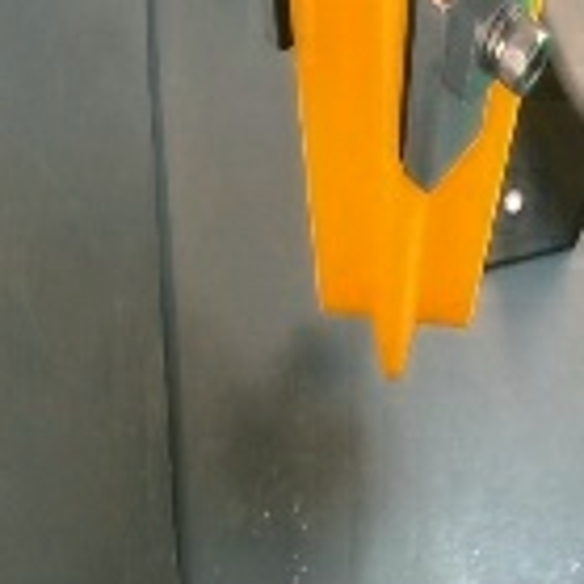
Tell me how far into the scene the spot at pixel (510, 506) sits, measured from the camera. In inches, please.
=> 12.0 in
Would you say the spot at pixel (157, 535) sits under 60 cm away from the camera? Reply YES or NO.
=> YES
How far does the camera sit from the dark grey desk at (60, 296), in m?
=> 0.303 m
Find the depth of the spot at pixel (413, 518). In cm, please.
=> 30.6 cm
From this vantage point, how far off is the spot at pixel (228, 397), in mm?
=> 334 mm
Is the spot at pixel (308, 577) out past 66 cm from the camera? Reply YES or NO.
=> NO
